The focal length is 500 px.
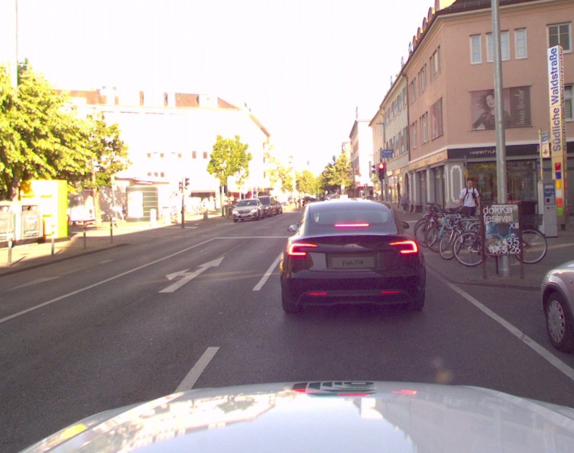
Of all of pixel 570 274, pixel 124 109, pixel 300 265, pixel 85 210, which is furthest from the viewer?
pixel 124 109

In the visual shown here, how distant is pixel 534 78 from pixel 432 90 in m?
6.61

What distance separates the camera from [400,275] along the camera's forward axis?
228 inches

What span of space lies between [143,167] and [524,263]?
77.0 m

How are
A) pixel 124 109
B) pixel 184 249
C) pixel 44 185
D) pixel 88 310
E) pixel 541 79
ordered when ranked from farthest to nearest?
1. pixel 124 109
2. pixel 541 79
3. pixel 44 185
4. pixel 184 249
5. pixel 88 310

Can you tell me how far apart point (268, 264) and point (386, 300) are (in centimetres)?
572

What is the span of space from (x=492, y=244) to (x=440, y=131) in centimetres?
2117

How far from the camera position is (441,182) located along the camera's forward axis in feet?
96.3

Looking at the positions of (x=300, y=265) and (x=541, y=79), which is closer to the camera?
(x=300, y=265)

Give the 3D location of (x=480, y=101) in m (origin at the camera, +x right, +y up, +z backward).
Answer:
(10.40, 6.62, -25.55)

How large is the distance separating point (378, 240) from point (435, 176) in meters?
27.3

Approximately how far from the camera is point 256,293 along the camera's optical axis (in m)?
7.93

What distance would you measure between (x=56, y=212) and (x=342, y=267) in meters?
17.5

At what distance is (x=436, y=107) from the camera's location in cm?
2878

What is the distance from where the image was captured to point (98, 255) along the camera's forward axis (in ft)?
54.0

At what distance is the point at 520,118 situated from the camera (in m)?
24.8

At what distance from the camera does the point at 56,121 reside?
2065cm

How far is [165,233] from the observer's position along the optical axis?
2622 centimetres

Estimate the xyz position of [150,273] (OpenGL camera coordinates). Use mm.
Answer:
(-2829, -953, -10934)

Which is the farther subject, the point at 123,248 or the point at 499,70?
the point at 123,248

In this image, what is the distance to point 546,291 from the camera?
4.92m

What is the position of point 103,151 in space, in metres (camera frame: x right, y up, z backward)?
(-12.21, 5.06, -34.57)

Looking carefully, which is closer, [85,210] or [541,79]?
[541,79]
